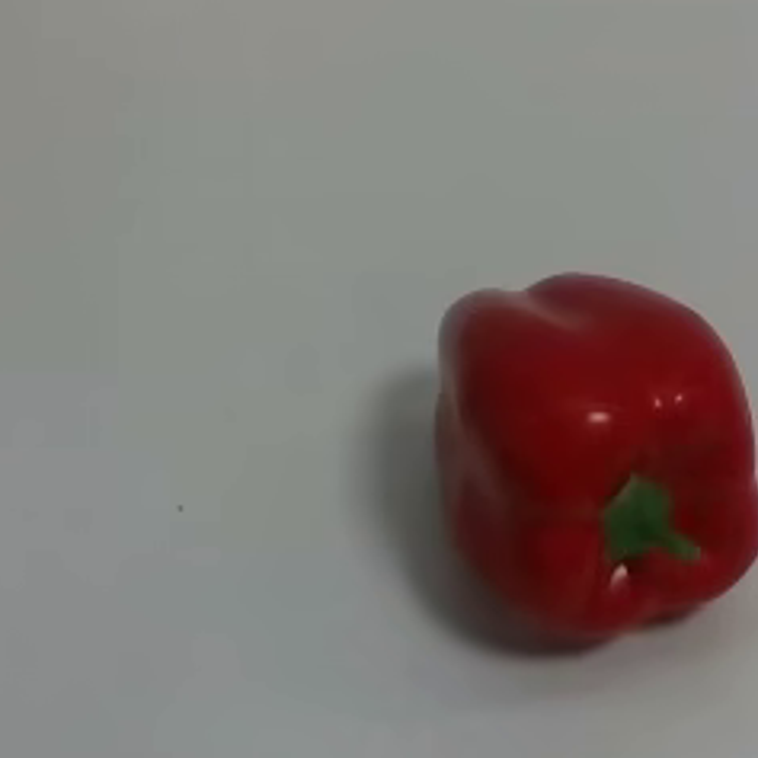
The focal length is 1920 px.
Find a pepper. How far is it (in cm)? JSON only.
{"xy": [596, 433], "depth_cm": 41.3}
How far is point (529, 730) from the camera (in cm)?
43.6
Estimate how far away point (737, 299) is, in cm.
52.5
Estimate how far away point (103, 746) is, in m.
0.429
